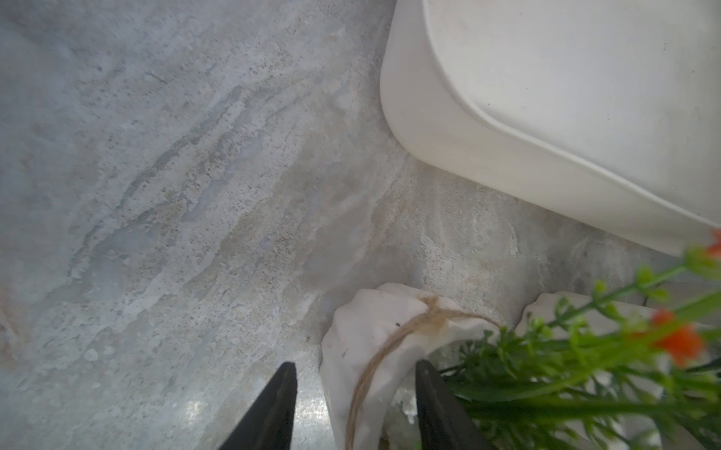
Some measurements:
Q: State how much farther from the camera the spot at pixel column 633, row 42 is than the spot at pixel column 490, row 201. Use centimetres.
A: approx. 4.5 centimeters
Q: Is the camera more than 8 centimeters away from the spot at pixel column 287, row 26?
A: yes
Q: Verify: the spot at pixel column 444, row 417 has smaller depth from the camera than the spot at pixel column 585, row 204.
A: yes
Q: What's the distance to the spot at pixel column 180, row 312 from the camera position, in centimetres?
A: approx. 14.1 centimeters
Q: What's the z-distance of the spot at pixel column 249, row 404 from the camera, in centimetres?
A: approx. 14.9 centimeters
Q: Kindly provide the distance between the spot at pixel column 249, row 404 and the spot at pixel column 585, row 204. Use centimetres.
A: approx. 23.0 centimeters
